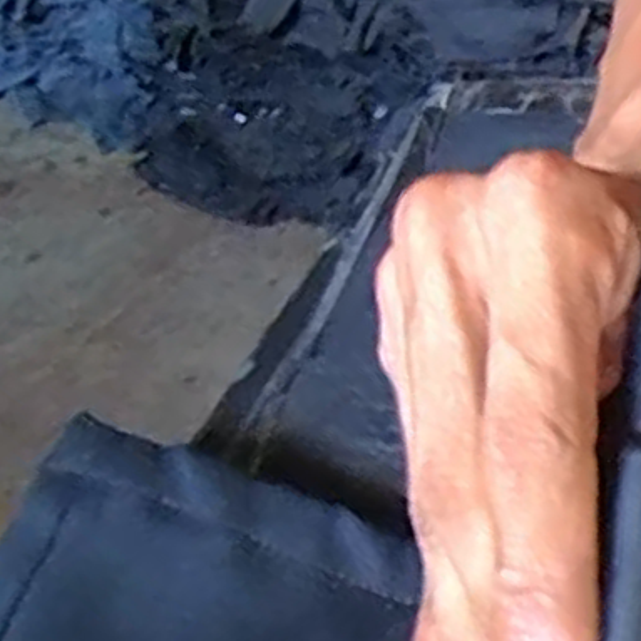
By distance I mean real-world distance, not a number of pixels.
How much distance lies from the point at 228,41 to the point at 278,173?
219mm

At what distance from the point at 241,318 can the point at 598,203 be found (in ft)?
5.074

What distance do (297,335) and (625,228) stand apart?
0.140 metres

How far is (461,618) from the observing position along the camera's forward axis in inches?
8.13

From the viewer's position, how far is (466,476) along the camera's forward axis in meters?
0.193

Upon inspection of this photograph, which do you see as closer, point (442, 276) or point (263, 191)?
point (442, 276)

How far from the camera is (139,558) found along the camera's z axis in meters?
0.260

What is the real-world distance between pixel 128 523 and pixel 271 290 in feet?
4.993

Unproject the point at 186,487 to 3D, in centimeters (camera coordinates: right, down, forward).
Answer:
(-3.2, 4.0, 26.5)

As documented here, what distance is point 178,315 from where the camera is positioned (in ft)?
5.696

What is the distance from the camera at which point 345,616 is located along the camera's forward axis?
238 millimetres

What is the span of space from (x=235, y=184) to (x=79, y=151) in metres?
0.445

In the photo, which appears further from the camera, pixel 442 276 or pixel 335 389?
pixel 335 389

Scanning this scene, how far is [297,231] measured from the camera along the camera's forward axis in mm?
1836

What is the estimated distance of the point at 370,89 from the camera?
149.4 centimetres

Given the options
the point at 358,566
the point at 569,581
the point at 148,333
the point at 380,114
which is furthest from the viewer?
the point at 148,333

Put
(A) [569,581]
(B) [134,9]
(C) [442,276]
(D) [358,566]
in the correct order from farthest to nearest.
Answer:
(B) [134,9]
(D) [358,566]
(C) [442,276]
(A) [569,581]

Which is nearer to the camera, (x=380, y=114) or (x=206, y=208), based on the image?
(x=380, y=114)

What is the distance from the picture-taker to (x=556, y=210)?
0.195 meters

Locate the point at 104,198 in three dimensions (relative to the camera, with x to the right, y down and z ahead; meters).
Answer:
(-0.375, -0.214, 1.975)

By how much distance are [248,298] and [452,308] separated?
1556 millimetres

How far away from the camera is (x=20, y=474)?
1.545m

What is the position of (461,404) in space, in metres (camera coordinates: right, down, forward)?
(0.026, 0.015, 0.199)
